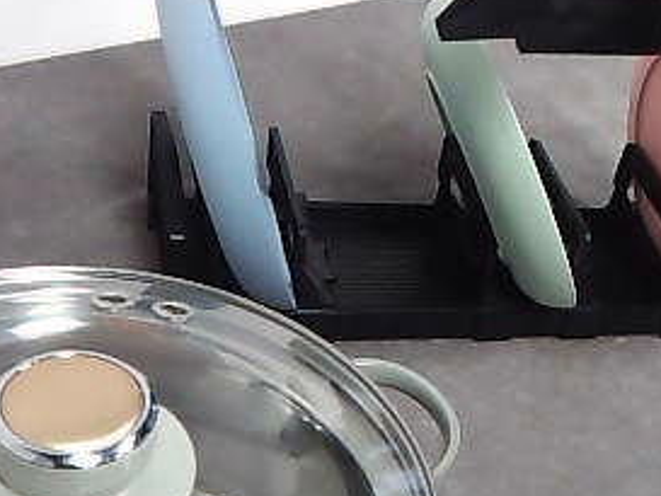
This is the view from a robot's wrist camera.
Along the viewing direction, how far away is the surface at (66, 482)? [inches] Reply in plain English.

From where the picture was taken, the surface at (66, 482) is about 12.3 inches away.

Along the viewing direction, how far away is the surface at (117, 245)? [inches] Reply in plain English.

From where the picture was taken, the surface at (117, 245) is about 27.4 inches away.

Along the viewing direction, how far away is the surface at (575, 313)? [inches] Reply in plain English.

From where the picture was taken, the surface at (575, 313) is about 26.5 inches away.

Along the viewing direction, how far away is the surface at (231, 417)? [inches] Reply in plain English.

From where the picture was taken, the surface at (231, 417) is about 17.7 inches away.

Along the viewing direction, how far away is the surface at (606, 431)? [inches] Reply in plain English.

From where the picture was taken, the surface at (606, 431) is about 24.4 inches away.

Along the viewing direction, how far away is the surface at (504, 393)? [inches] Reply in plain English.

From where the picture was taken, the surface at (504, 393) is about 25.1 inches away.

